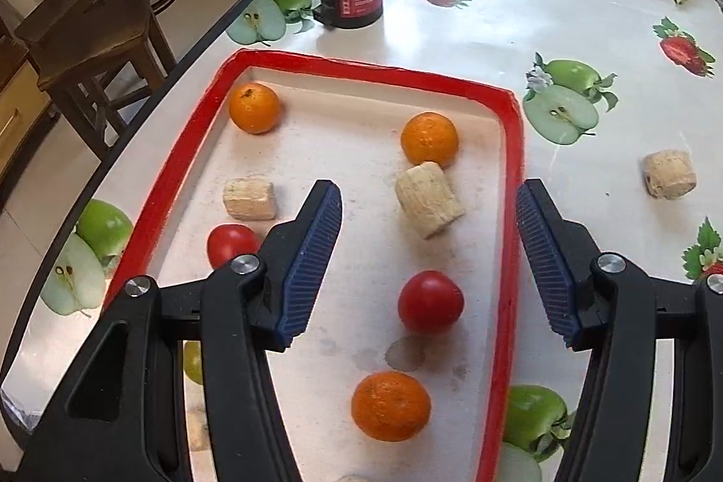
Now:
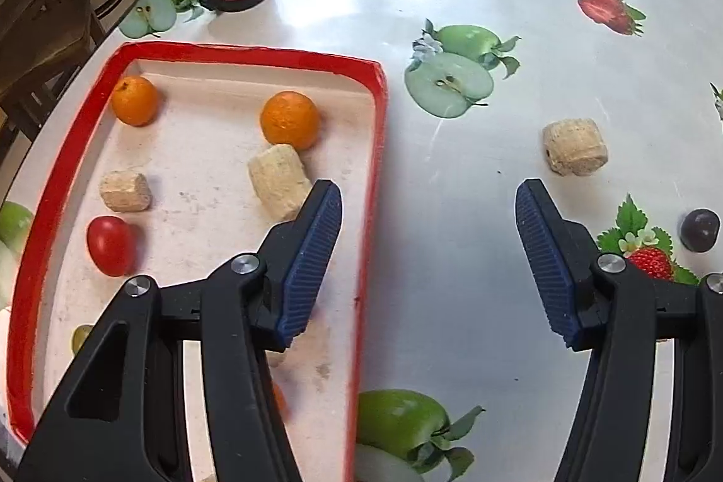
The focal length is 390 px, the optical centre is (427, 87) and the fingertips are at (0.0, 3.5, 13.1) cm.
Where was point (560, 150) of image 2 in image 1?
[660, 176]
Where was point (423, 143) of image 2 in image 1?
[544, 166]
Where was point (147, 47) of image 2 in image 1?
[267, 56]
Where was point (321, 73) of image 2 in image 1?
[452, 97]
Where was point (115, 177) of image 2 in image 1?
[242, 185]
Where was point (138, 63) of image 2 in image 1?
[253, 71]
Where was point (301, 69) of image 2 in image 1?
[433, 92]
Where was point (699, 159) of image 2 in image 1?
out of view
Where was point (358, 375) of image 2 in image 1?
[507, 375]
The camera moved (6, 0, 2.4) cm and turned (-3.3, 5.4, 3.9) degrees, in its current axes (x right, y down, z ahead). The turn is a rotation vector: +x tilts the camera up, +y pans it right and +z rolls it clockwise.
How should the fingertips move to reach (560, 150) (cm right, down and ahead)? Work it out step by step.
Match in image 1: (660, 176)
Lens distortion: too large to triangulate
Depth by eye ≈ 21.2 cm
Right of the camera ≈ 7.6 cm
Down from the camera ≈ 3.6 cm
From the fingertips = (right, down, depth) - fingertips = (7.6, 3.6, 21.2) - (0.0, 3.5, 13.1) = (7.6, 0.1, 8.1) cm
Would closing now pinch that exact spot? no
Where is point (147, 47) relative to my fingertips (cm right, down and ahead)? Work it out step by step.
Match in image 1: (267, 56)
Lens distortion: too large to triangulate
Depth by eye ≈ 22.5 cm
Right of the camera ≈ -20.0 cm
Down from the camera ≈ -2.9 cm
From the fingertips = (right, down, depth) - fingertips = (-20.0, -2.9, 22.5) - (0.0, 3.5, 13.1) = (-20.0, -6.4, 9.4) cm
Would closing now pinch that exact spot? no
